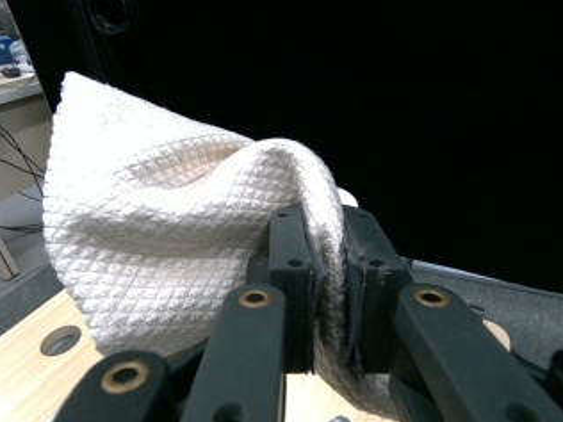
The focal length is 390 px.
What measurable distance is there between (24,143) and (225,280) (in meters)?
1.774

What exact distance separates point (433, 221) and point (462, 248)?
0.128 meters

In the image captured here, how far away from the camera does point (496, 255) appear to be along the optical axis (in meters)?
1.157

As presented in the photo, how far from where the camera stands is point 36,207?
82.23 inches

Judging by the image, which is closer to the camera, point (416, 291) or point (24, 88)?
point (416, 291)

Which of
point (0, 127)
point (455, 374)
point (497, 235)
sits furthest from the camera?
point (0, 127)

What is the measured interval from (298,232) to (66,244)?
5.6cm

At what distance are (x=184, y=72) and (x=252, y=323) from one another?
4.347 ft

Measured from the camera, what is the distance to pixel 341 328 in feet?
0.286

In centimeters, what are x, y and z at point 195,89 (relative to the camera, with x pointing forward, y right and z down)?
(127.9, -28.4, -40.0)

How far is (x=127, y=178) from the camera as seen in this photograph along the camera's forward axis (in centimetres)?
9.7

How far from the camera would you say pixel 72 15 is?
4.186 ft

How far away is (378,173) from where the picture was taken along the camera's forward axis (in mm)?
1152

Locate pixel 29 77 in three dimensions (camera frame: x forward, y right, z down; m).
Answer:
(1.535, -0.996, -0.529)

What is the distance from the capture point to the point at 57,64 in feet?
4.320

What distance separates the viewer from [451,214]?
113.1cm

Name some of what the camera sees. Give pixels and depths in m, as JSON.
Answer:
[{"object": "cloth", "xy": [159, 237], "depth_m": 0.098}]

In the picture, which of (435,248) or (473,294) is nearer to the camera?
(435,248)
